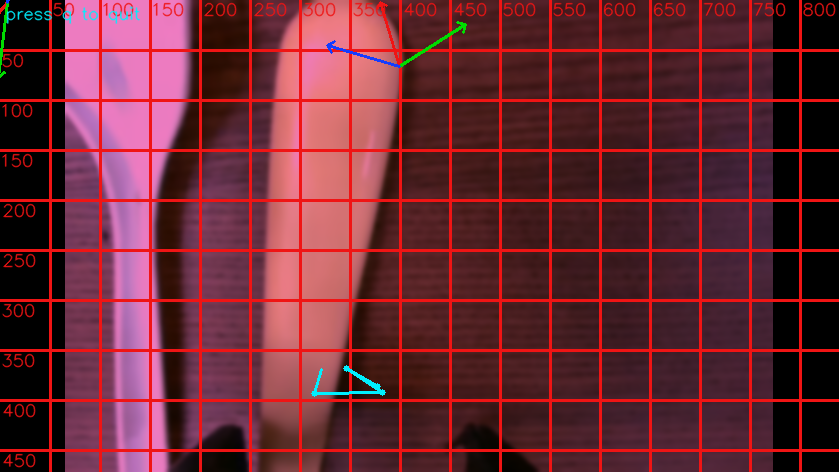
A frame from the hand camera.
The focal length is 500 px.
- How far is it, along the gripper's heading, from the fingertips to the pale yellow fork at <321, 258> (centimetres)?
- 1.5 cm
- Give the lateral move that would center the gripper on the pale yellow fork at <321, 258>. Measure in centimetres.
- 0.6 cm left
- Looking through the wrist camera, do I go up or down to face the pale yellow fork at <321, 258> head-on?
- up
